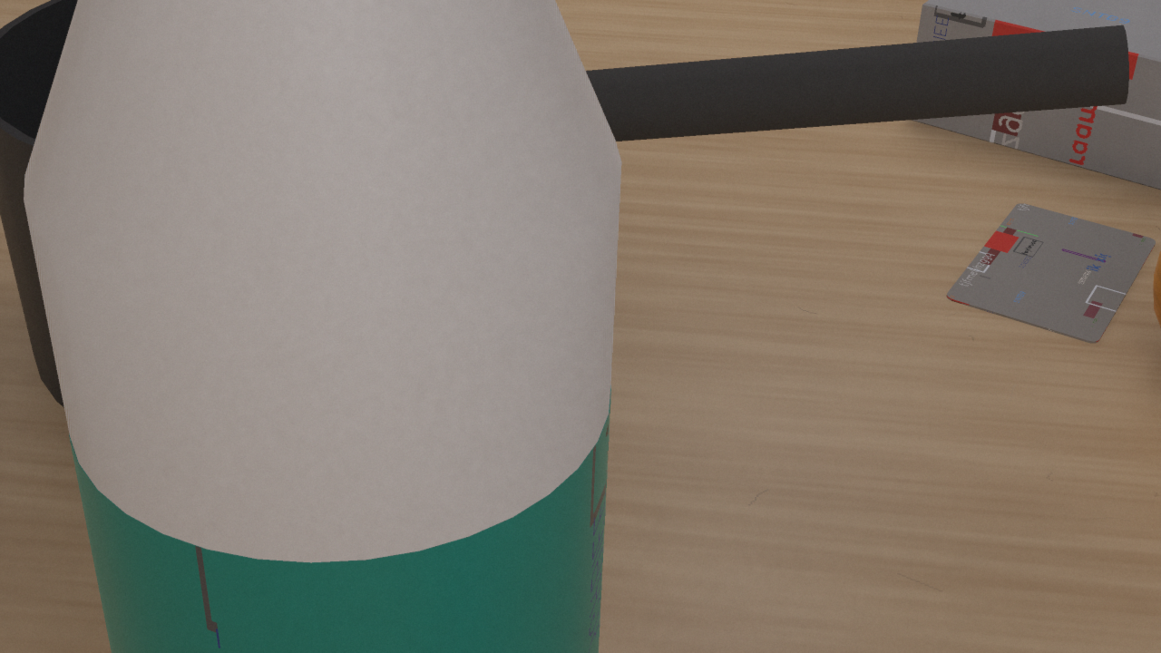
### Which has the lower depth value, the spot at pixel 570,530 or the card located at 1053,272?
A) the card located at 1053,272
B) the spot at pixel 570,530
B

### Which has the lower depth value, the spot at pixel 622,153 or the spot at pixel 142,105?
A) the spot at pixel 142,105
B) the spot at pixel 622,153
A

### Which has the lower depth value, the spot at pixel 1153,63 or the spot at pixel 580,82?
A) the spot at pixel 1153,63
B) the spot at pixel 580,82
B

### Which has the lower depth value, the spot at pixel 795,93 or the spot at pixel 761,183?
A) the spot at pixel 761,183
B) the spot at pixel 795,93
B

